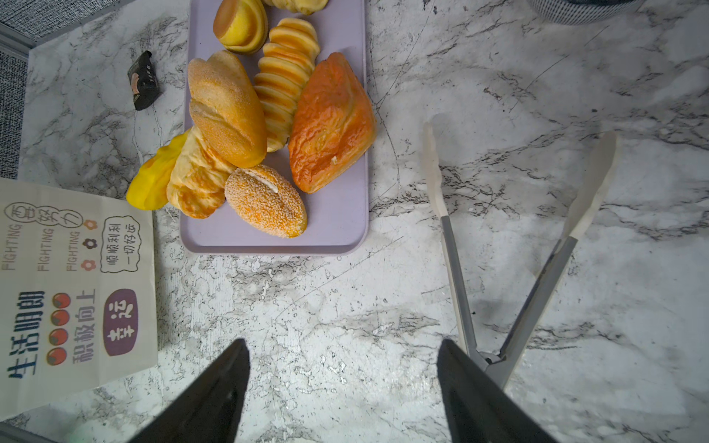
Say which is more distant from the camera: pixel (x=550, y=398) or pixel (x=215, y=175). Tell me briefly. Farther: pixel (x=215, y=175)
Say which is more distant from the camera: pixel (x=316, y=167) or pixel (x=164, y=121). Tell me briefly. Farther: pixel (x=164, y=121)
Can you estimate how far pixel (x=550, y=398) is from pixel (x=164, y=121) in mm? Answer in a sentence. The distance is about 572mm.
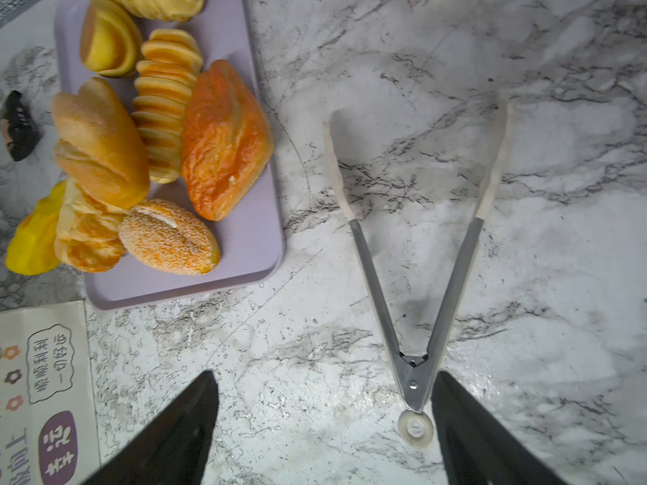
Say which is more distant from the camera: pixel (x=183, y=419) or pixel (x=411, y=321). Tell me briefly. Farther: pixel (x=411, y=321)
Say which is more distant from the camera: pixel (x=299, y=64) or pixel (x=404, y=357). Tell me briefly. Farther: pixel (x=299, y=64)
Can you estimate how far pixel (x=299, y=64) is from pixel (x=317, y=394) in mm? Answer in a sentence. The distance is about 308mm.
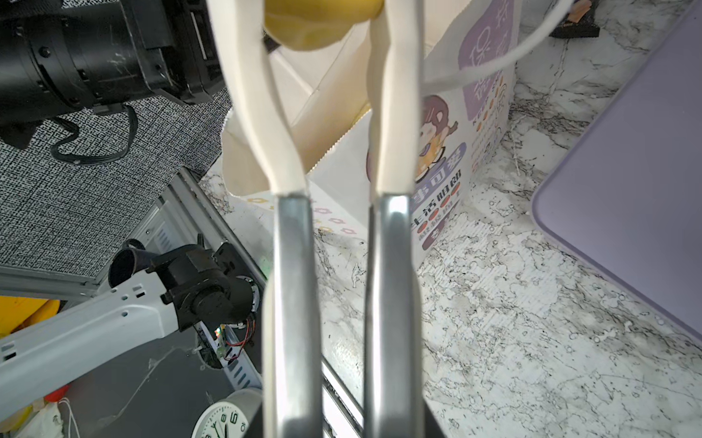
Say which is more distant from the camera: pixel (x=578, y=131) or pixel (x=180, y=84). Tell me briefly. Farther: pixel (x=578, y=131)
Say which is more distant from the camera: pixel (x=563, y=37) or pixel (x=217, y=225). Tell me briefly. Farther: pixel (x=217, y=225)
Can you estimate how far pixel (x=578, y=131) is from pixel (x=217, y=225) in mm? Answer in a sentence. The distance is about 557mm.
